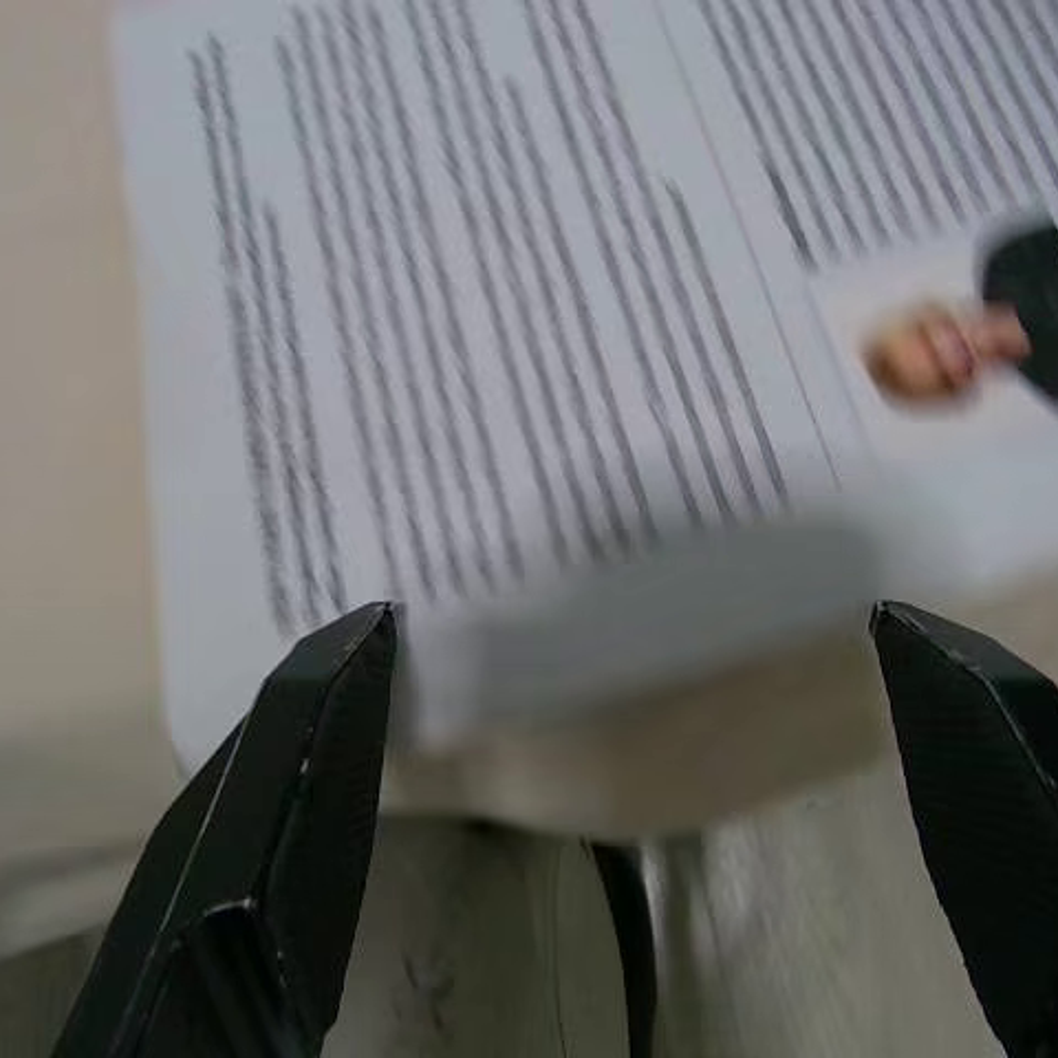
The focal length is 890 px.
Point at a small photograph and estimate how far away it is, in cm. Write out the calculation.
Location: (973, 340)
Opposite edges: (943, 239), (1004, 437)
Size in the image = sqrt((1004 - 943)^2 + (437 - 239)^2) = 207 px
Real size ≈ 3.0 cm
Distance from the camera = focal length * real size / size in the image = 890 * 3.0 / 207 = 12.9 cm
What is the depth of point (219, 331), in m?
0.127
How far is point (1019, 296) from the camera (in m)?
0.124
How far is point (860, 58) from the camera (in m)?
0.135
